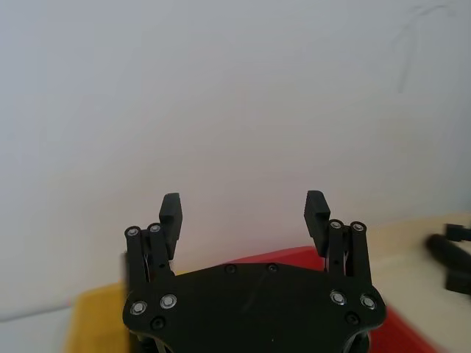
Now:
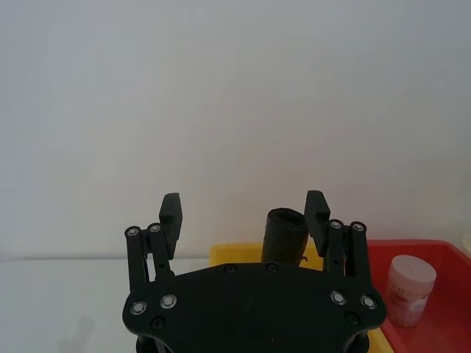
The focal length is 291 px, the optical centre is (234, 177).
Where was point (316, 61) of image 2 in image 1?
[181, 80]
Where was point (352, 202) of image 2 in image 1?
[239, 218]
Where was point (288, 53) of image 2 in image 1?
[151, 71]
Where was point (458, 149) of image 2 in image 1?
[326, 159]
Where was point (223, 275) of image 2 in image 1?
on the gripper
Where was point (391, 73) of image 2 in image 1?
[258, 92]
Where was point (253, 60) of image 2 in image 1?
[112, 79]
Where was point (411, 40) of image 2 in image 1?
[271, 61]
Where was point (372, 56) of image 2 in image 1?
[237, 75]
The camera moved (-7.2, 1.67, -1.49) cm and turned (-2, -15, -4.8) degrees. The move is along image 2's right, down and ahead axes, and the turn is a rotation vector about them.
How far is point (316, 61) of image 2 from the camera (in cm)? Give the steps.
Same point in image 1: (181, 80)
Lens distortion: small
With the camera's turn undone = (181, 80) rotated by (2, 15, 4.8) degrees = (266, 69)
Parallax in x = 266 - 316 = -50 px
Pixels from centre = 266 - 234 = 32 px
Depth = (focal length * move right - pixels from centre * move ahead) / parallax = (291 * (-7.2) - 32 * (-1.49)) / (-50) = (-2095.2 - (-47.68)) / (-50) = -2047.52 / (-50) = 41.0 cm
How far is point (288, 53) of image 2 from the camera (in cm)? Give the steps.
Same point in image 1: (151, 71)
Lens distortion: small
With the camera's turn undone = (151, 71) rotated by (2, 15, 4.8) degrees = (238, 60)
Parallax in x = 238 - 288 = -50 px
Pixels from centre = 238 - 234 = 4 px
Depth = (focal length * move right - pixels from centre * move ahead) / parallax = (291 * (-7.2) - 4 * (-1.49)) / (-50) = (-2095.2 - (-5.96)) / (-50) = -2089.24 / (-50) = 41.8 cm
